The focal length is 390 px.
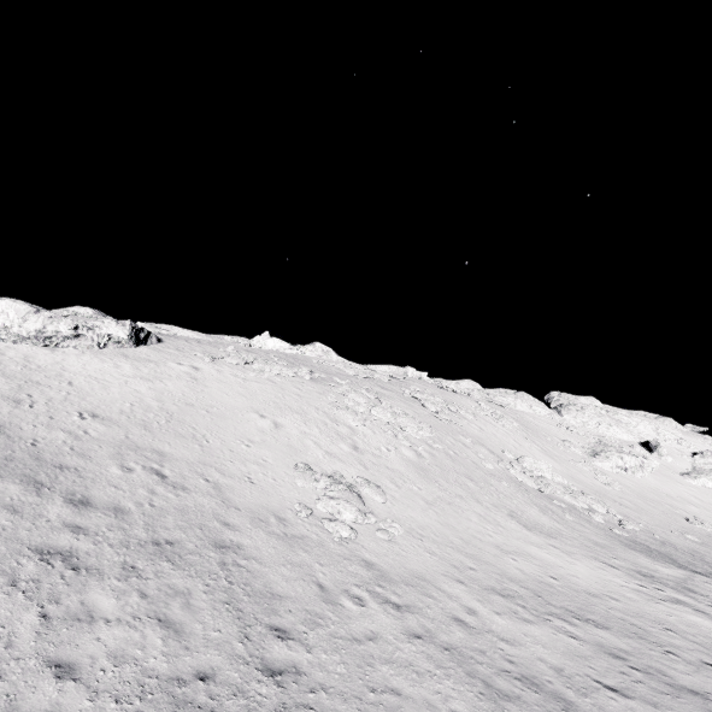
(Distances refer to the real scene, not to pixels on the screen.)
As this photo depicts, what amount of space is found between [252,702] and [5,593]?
519 centimetres

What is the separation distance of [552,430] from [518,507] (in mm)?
33492

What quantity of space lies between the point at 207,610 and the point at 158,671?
1809 millimetres

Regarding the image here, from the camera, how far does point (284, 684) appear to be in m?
7.41

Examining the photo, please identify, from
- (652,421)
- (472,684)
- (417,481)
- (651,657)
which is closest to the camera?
(472,684)

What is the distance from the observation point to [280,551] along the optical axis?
1178cm

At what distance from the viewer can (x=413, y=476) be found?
21.4 metres

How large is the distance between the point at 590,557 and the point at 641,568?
347 cm

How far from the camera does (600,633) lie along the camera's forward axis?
42.5 ft

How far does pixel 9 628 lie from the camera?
660 centimetres

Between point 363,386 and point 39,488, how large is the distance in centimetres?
2538

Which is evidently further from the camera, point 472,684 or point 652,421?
point 652,421

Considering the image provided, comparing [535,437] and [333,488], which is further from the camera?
[535,437]

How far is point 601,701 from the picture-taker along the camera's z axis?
9570mm

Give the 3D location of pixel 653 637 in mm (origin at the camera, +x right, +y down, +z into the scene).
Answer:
(10417, 9924, 13524)

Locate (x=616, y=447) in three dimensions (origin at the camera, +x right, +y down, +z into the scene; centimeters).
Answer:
(3392, 1212, 5072)

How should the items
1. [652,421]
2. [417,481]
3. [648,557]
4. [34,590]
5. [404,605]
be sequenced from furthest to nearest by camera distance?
[652,421], [648,557], [417,481], [404,605], [34,590]

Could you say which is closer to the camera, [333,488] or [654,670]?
[654,670]

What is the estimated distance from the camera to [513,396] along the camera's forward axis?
65.2m

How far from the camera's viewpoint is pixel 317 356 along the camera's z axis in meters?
46.6

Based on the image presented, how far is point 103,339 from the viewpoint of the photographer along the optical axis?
84.2 feet

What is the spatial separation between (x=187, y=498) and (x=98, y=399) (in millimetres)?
8927

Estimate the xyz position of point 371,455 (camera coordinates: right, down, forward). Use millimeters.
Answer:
(881, 5789, 21953)
